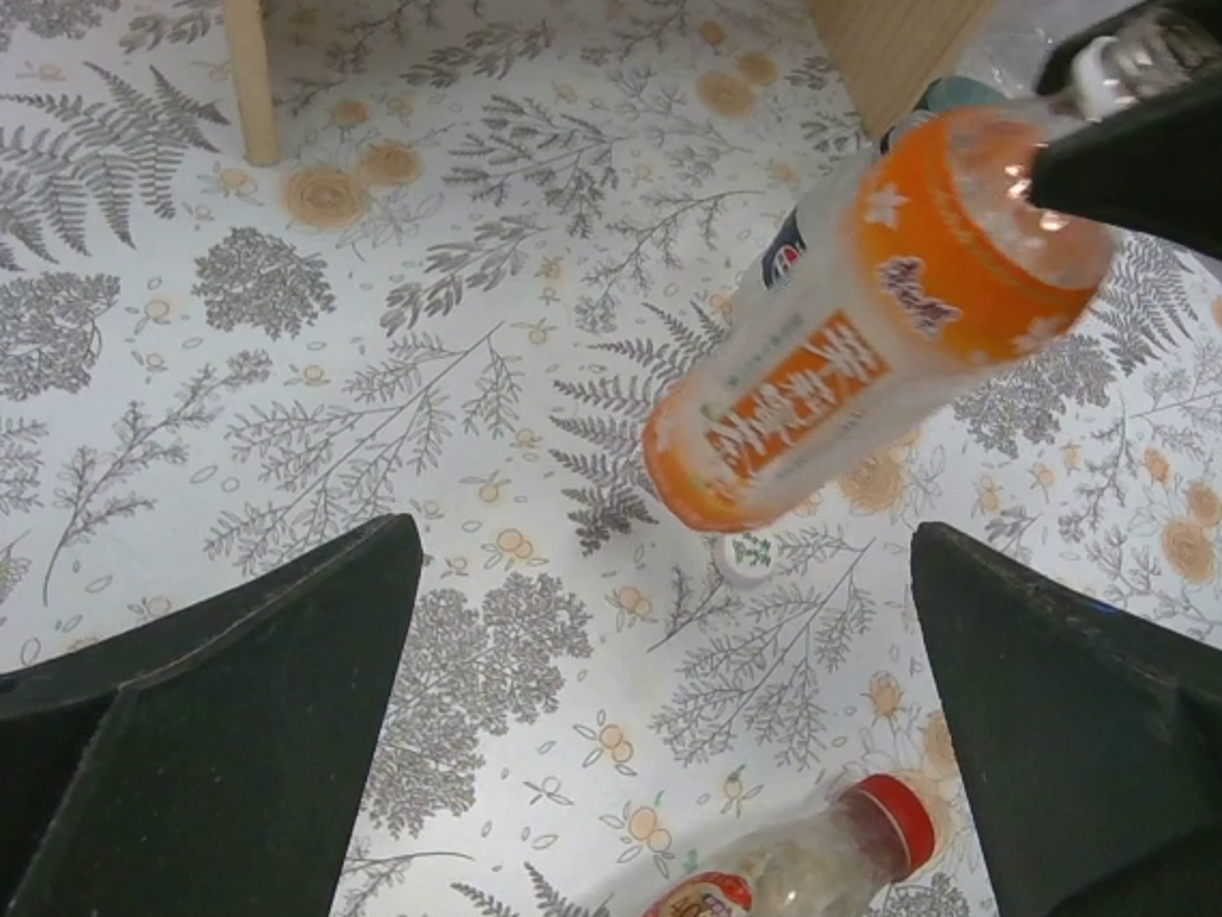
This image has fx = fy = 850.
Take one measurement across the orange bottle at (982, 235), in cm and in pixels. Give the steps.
True size ≈ 20.2 cm
Edges: (691, 527), (1193, 26)
Apparent size = √((1193 − 691)² + (527 − 26)²) = 709 px
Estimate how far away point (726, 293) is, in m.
0.48
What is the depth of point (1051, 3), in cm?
37.6
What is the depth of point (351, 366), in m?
0.39
